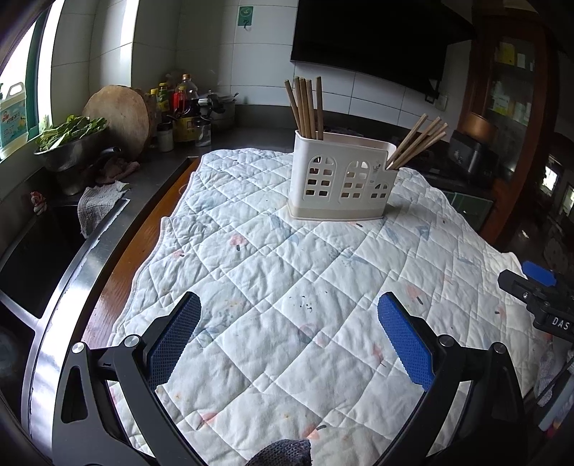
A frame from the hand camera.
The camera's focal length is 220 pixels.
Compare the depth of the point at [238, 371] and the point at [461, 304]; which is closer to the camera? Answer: the point at [238, 371]
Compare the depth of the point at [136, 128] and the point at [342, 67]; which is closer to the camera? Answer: the point at [136, 128]
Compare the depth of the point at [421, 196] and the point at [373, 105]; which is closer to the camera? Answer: the point at [421, 196]
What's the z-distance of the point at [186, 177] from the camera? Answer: 19.9 inches
